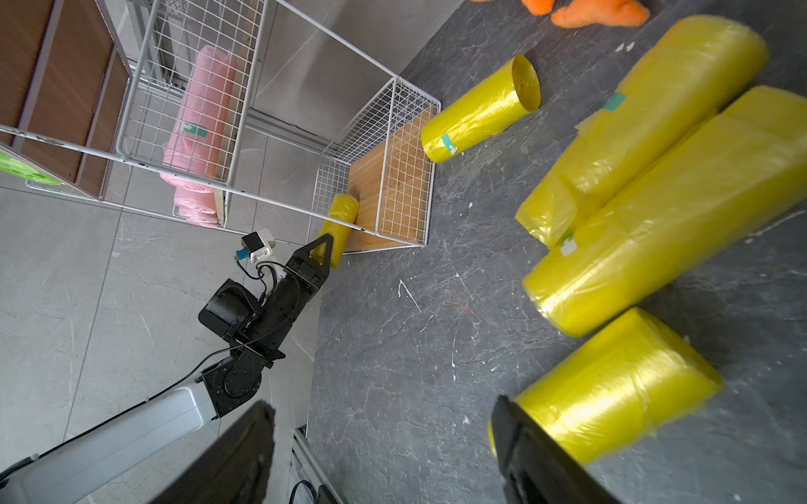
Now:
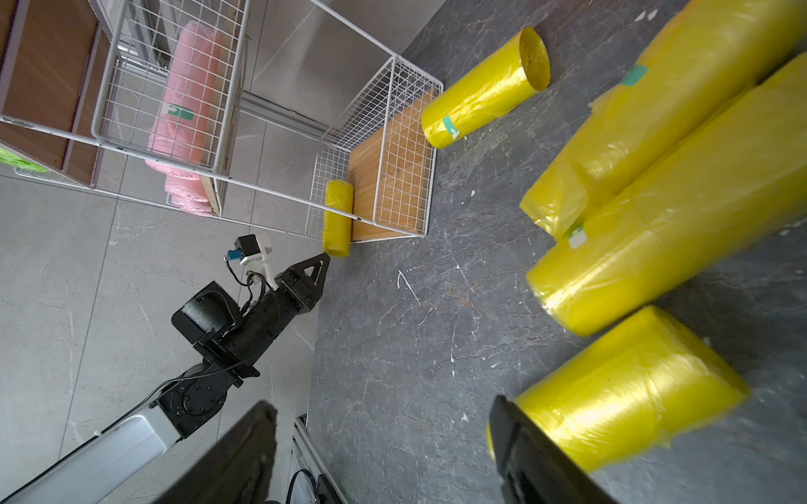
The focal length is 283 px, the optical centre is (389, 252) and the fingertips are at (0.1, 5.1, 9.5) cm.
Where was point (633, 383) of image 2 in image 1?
[621, 377]
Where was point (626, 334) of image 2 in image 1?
[614, 333]
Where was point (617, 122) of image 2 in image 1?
[601, 142]
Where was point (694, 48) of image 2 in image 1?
[664, 79]
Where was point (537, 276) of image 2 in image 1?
[533, 281]
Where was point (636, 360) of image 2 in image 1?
[623, 357]
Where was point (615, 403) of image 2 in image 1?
[606, 397]
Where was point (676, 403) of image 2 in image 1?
[659, 395]
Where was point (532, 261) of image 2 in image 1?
[527, 269]
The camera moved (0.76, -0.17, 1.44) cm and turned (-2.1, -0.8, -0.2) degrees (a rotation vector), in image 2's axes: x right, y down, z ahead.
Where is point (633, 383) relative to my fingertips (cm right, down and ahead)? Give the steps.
In image 1: (621, 377)
Lens distortion: small
Without the rotation = (621, 377) rotated by (2.1, 0.8, 0.2) degrees = (624, 367)
Disparity in y = 367 - 383 = -16 px
Pixels from centre = 367 - 252 = 115 px
Depth = (focal length · move down - pixels from centre · move ahead) / disparity = (283 · (-0.17) - 115 · 1.44) / (-16) = (-48.11 - 165.6) / (-16) = -213.71 / (-16) = 13.4 cm
Right of the camera ≈ 11.6 cm
Down from the camera ≈ 5.8 cm
From the fingertips = (right, down, depth) - fingertips = (11.6, 5.8, 13.4) - (0.1, 5.1, 9.5) = (11.5, 0.7, 3.9) cm
Would the fingertips close on that exact spot? no
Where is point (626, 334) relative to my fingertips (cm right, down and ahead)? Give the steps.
In image 1: (614, 333)
Lens distortion: small
Without the rotation = (614, 333) rotated by (2.1, 0.8, 0.2) degrees = (618, 324)
Disparity in y = 324 - 334 = -10 px
Pixels from centre = 324 - 252 = 72 px
Depth = (focal length · move down - pixels from centre · move ahead) / disparity = (283 · (-0.17) - 72 · 1.44) / (-10) = (-48.11 - 103.68) / (-10) = -151.79 / (-10) = 15.2 cm
Right of the camera ≈ 12.8 cm
Down from the camera ≈ 4.1 cm
From the fingertips = (right, down, depth) - fingertips = (12.8, 4.1, 15.2) - (0.1, 5.1, 9.5) = (12.7, -1.0, 5.7) cm
Would the fingertips close on that exact spot? no
